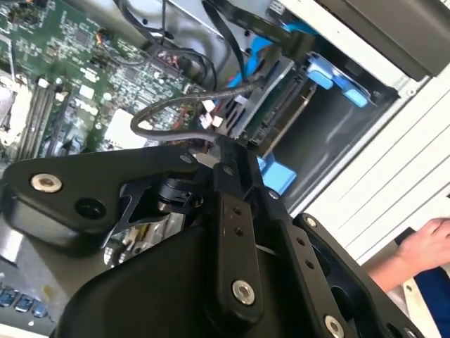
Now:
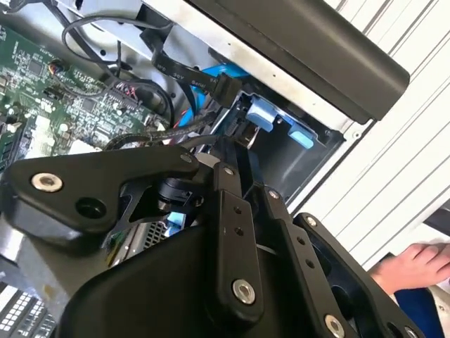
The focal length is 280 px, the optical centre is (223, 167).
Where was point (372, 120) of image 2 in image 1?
[428, 77]
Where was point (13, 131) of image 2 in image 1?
[61, 100]
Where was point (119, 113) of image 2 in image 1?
[161, 81]
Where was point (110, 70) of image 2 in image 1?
[154, 38]
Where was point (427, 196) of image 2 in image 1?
out of view
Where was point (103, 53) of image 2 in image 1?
[145, 22]
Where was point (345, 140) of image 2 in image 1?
[399, 97]
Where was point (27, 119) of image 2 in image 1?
[72, 88]
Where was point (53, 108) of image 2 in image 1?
[97, 78]
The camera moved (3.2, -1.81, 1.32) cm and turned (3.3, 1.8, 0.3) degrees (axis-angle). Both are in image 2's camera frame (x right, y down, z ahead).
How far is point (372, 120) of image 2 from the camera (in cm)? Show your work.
In image 1: (428, 77)
Lens distortion: small
Without the rotation = (428, 77) rotated by (-3.3, -1.8, -0.3) degrees = (411, 95)
Disparity in x = 411 - 372 = 39 px
Pixels from centre = 411 - 223 = 188 px
Depth = (focal length * move right - pixels from centre * move ahead) / disparity = (280 * 3.2 - 188 * 1.32) / 39 = (896 - 248.16) / 39 = 647.84 / 39 = 16.6 cm
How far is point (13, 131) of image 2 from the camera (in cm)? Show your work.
In image 1: (61, 100)
Lens distortion: small
Without the rotation = (61, 100) rotated by (-3.3, -1.8, -0.3) degrees = (51, 117)
Disparity in x = 51 - 13 = 38 px
Pixels from centre = 51 - 223 = -172 px
Depth = (focal length * move right - pixels from centre * move ahead) / disparity = (280 * 3.2 - (-172) * 1.32) / 38 = (896 - (-227.04)) / 38 = 1123.04 / 38 = 29.6 cm
